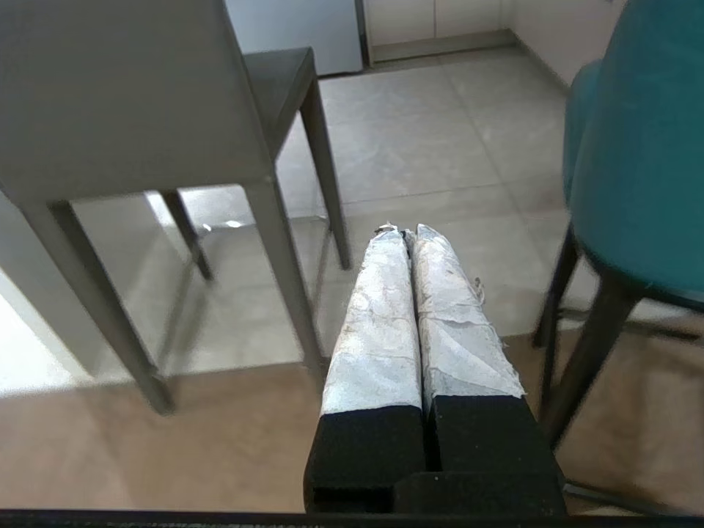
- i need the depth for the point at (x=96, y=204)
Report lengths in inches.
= 47.5
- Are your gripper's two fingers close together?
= Yes, the two fingers are close together.
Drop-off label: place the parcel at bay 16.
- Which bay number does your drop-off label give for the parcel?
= The label gives bay 16 for the parcel.
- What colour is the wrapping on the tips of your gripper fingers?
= White
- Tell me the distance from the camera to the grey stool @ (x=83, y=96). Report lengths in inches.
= 21.7
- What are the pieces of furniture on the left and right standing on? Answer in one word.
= Floor
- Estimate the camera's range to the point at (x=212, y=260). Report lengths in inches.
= 54.3
